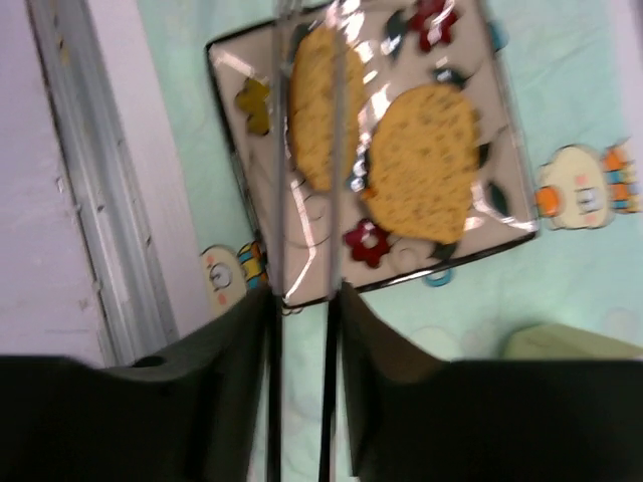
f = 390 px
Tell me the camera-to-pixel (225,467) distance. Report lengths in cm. 8.0 cm
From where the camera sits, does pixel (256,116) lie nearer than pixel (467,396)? no
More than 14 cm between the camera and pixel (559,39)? yes
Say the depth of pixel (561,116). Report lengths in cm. 31.5 cm
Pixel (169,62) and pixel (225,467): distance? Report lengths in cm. 31.1 cm
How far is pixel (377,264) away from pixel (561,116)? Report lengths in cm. 19.3 cm
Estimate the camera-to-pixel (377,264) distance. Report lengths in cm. 30.2 cm
